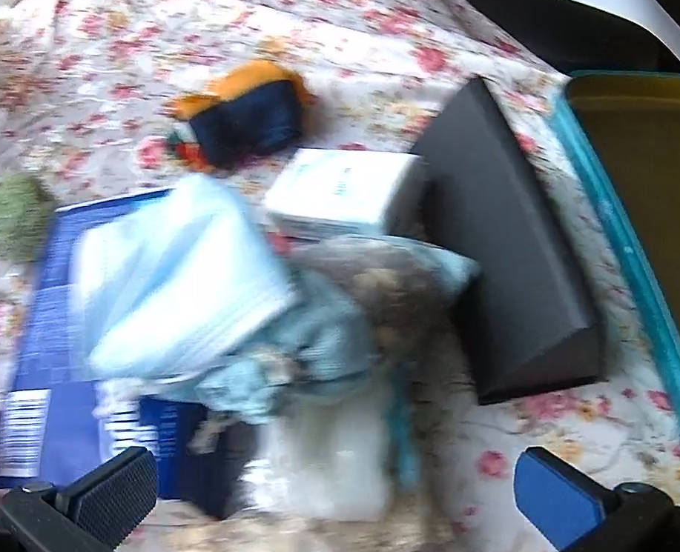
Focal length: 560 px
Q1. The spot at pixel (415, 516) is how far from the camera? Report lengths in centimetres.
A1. 18.4 cm, roughly.

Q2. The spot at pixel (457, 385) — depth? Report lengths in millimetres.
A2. Around 237 mm.

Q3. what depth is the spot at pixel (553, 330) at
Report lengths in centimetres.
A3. Depth: 19.6 cm.

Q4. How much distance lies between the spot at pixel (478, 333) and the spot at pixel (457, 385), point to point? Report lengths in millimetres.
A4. They're about 26 mm apart.

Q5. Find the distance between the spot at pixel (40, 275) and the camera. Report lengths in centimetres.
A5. About 23.6 cm.

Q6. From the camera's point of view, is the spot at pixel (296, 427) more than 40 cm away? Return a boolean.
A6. false

